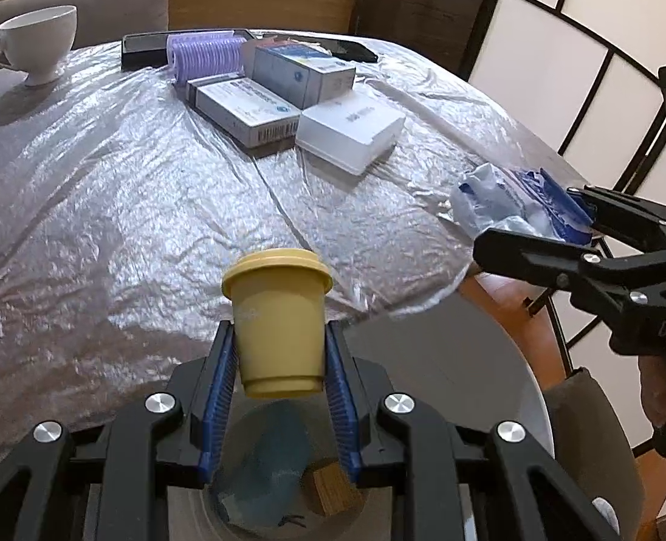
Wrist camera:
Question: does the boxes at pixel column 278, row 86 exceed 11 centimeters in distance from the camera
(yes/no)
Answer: yes

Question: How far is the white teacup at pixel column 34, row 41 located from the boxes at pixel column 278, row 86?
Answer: roughly 23.0 centimeters

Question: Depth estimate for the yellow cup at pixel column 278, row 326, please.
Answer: roughly 9.9 centimeters

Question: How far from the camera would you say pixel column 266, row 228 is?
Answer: roughly 18.7 centimeters

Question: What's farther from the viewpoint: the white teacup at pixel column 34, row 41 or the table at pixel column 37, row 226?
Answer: the white teacup

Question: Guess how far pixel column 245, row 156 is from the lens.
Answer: roughly 22.4 centimeters

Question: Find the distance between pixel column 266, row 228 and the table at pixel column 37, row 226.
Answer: roughly 12.5 centimeters

